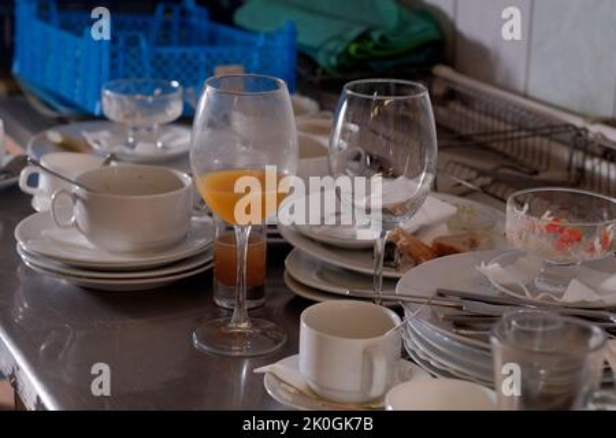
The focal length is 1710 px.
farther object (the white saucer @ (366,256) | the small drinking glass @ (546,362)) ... white saucer
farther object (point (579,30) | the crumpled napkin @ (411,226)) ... point (579,30)
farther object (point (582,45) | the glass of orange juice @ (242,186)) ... point (582,45)
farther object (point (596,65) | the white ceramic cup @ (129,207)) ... point (596,65)
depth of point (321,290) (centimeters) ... 140.7
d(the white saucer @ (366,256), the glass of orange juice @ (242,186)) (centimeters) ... 19.0
